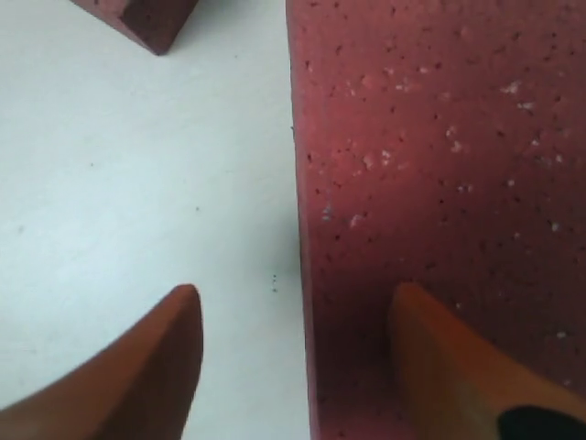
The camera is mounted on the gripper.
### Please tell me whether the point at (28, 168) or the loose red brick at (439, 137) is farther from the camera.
the point at (28, 168)

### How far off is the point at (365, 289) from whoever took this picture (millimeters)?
122 mm

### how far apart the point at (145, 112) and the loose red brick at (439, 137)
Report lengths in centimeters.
10.5 cm

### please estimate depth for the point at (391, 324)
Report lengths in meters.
0.118 m

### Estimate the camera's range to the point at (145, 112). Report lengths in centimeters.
16.5 cm

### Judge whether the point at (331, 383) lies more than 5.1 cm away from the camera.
yes

